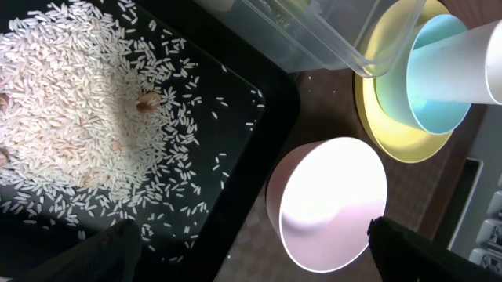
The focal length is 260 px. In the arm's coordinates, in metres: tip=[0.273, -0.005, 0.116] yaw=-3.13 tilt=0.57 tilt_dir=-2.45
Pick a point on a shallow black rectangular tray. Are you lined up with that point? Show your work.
Shallow black rectangular tray: at (271, 149)
Where the gripper would land: (183, 167)
Gap right in the image ≈ 0.065 m
Gap up in the image ≈ 0.014 m
Image right, in the arm's axes = (cos(yaw), sin(yaw)) = (cos(-3.13), sin(-3.13)) = (-1.000, -0.012)
Image up, in the arm's axes = (-sin(yaw), cos(yaw)) = (0.012, -1.000)
Move = gap right × image right + gap up × image up = 0.065 × (-1.000, -0.012) + 0.014 × (0.012, -1.000) = (-0.065, -0.015) m
New position = tip + move = (0.273, -0.005) + (-0.065, -0.015) = (0.208, -0.020) m
Length of the move = √((-0.065)² + (-0.015)²) = 0.067 m
Lined up (within 0.02 m)? 0.067 ≥ 0.02, so no
